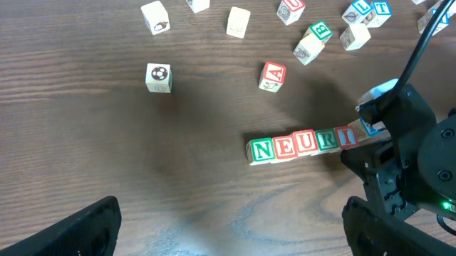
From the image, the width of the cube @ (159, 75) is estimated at 3.3 cm.
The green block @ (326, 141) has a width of 2.8 cm.
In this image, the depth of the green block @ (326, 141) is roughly 31.0 cm.
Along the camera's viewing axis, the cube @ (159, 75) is 30.8 cm out.
